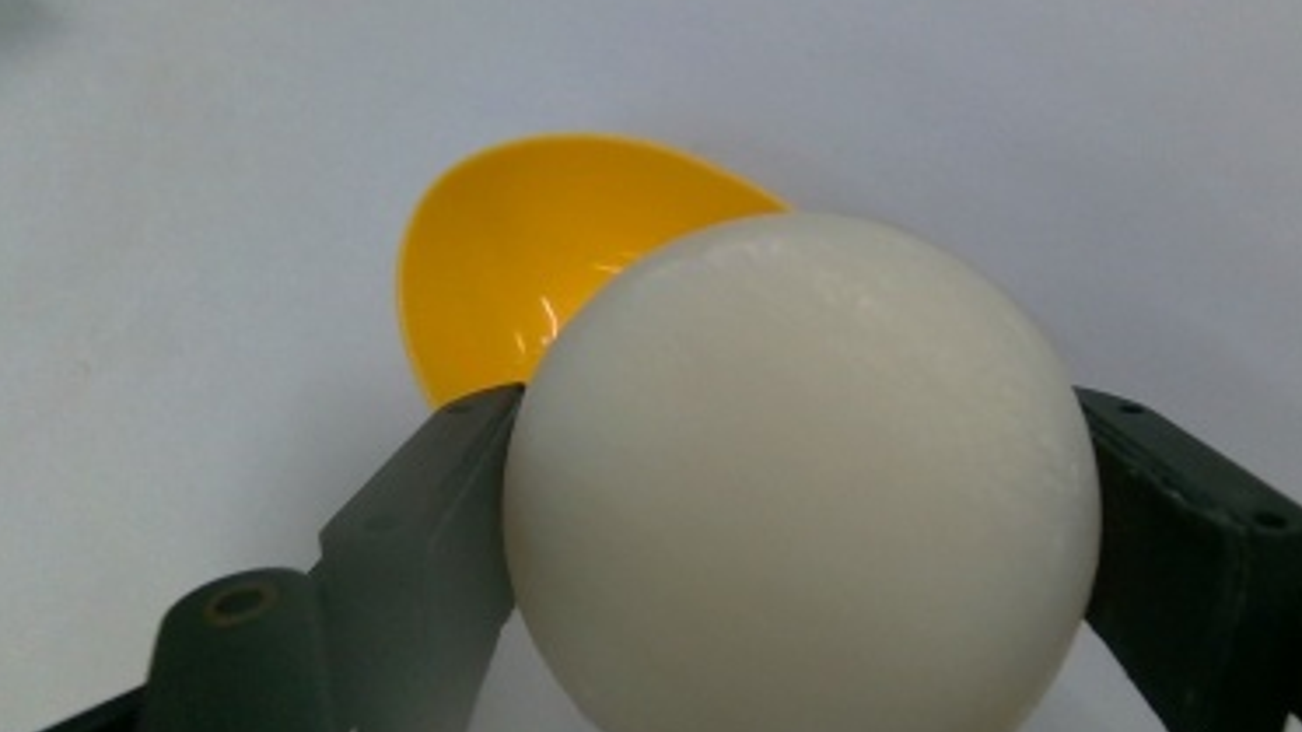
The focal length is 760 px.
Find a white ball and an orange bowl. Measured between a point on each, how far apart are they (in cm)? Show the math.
White ball: pixel (803, 506), depth ~ 7.5 cm
Orange bowl: pixel (558, 264), depth ~ 17.2 cm
Offset in the image plane ~ 5.9 cm
Depth offset = 17.2 - 7.5 = 9.7 cm
Distance = sqrt(offset in the image plane**2 + depth offset**2) = sqrt(5.9**2 + 9.7**2) = 11.4 cm
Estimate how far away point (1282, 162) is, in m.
0.190
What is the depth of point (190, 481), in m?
0.207
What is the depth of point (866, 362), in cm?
7.5
